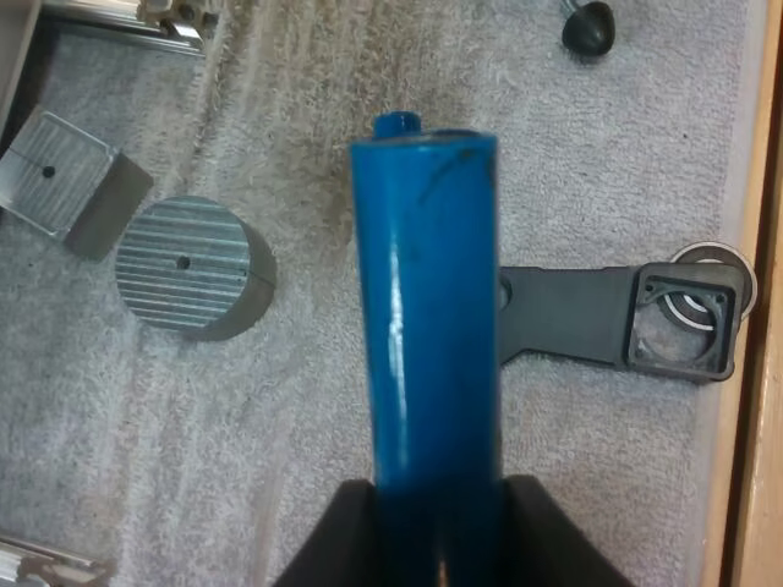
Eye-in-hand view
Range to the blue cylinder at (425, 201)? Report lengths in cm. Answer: 7.4
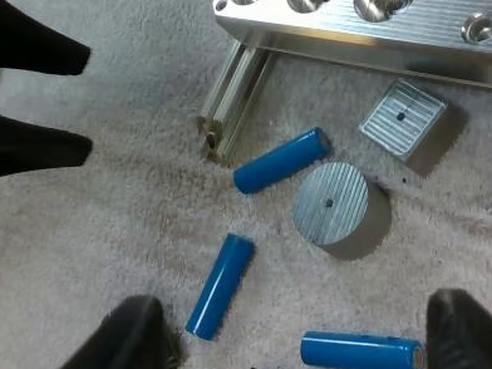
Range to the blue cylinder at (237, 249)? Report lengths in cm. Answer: 47.2
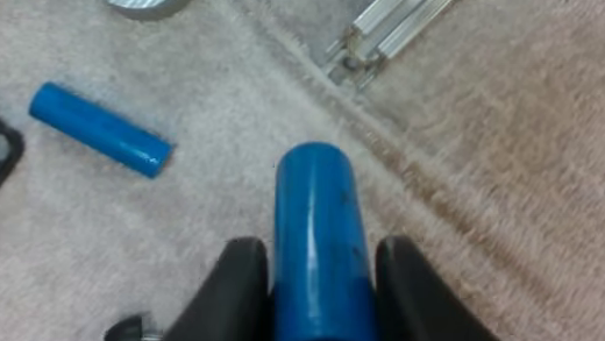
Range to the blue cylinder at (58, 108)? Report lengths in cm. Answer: 32.0
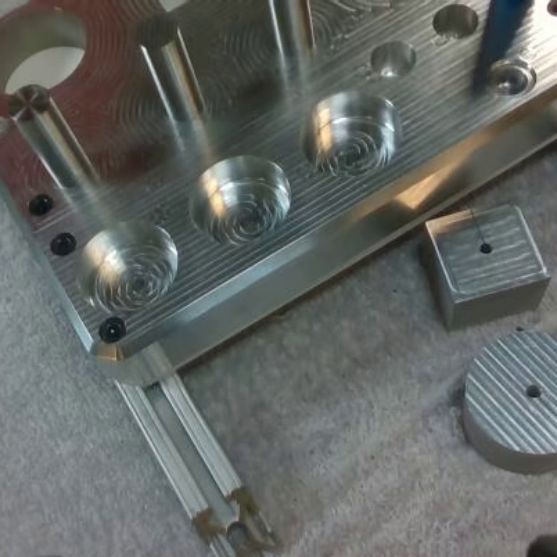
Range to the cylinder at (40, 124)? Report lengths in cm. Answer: 31.7
